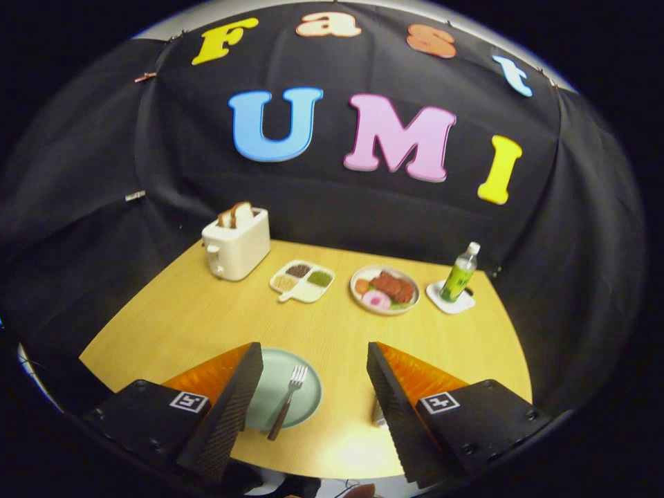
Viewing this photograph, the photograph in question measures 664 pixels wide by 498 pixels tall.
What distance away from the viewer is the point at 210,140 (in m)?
0.610

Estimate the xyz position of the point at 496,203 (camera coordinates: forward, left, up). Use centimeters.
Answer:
(63.1, -57.9, 18.9)

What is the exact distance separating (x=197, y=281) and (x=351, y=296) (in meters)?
0.461

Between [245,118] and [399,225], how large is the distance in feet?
2.122

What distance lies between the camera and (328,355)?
418 millimetres

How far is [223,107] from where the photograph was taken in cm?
53.6

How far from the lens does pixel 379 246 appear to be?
786 mm

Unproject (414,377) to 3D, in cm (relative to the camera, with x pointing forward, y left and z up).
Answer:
(9.1, -4.3, -7.4)

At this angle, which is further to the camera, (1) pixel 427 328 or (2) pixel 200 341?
(1) pixel 427 328

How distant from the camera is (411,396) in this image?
0.245ft

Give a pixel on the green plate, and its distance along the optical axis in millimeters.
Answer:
(281,387), 328 millimeters

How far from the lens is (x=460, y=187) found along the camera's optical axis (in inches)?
24.58

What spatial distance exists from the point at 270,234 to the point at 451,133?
0.737m

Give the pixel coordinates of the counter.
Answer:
(343,332)

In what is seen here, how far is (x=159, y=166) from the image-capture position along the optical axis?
64.8cm

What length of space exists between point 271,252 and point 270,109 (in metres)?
0.560

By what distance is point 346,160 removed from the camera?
2.062ft

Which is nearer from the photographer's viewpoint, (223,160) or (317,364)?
(317,364)

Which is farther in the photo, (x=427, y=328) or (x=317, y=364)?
(x=427, y=328)
